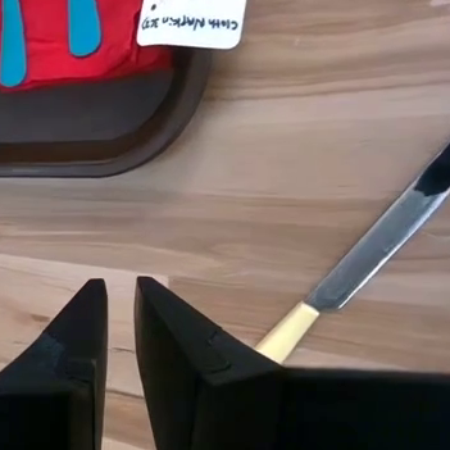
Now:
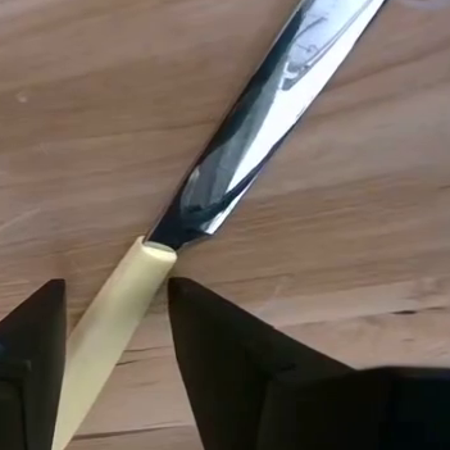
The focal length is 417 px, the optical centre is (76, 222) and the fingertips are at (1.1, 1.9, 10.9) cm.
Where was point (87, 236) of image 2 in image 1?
[263, 291]
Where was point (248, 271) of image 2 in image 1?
[342, 335]
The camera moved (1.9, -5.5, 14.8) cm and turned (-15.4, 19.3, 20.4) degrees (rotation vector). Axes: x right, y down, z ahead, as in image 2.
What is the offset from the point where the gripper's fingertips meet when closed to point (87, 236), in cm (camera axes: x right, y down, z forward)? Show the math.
Match in image 1: (263, 291)
Lens distortion: small
Corrected for the turn = (263, 291) rotated by (15.4, -19.3, -20.4) degrees = (106, 138)
Shift in y = 138 - 236 = -98 px
Pixels from centre = 138 - 222 = -84 px
Depth = (focal length · move down - pixels from centre · move ahead) / shift = (417 · (-5.5) - (-84) · 14.8) / (-98) = (-2293.5 - (-1243.2)) / (-98) = -1050.3 / (-98) = 10.7 cm
Right of the camera = (x - centre x) · depth / focal length = (87 - 76) · 10.7 / 417 = 0.3 cm
Down from the camera = (y - centre y) · depth / focal length = (236 - 222) · 10.7 / 417 = 0.4 cm
Offset = (right, down, depth) - fingertips = (0.3, 0.4, 10.7) - (1.1, 1.9, 10.9) = (-0.8, -1.5, -0.2) cm
If I closed now, would that point be between the fingertips? maybe
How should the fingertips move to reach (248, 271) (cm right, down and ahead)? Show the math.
Match in image 1: (342, 335)
Lens distortion: small
Corrected for the turn = (342, 335) rotated by (15.4, -19.3, -20.4) degrees = (175, 152)
Shift in y = 152 - 271 = -119 px
Pixels from centre = 152 - 222 = -70 px
Depth = (focal length · move down - pixels from centre · move ahead) / shift = (417 · (-5.5) - (-70) · 14.8) / (-119) = (-2293.5 - (-1036)) / (-119) = -1257.5 / (-119) = 10.6 cm
Right of the camera = (x - centre x) · depth / focal length = (248 - 76) · 10.6 / 417 = 4.4 cm
Down from the camera = (y - centre y) · depth / focal length = (271 - 222) · 10.6 / 417 = 1.2 cm
Offset = (right, down, depth) - fingertips = (4.4, 1.2, 10.6) - (1.1, 1.9, 10.9) = (3.3, -0.7, -0.3) cm
If I closed now, would that point be between the fingertips? maybe
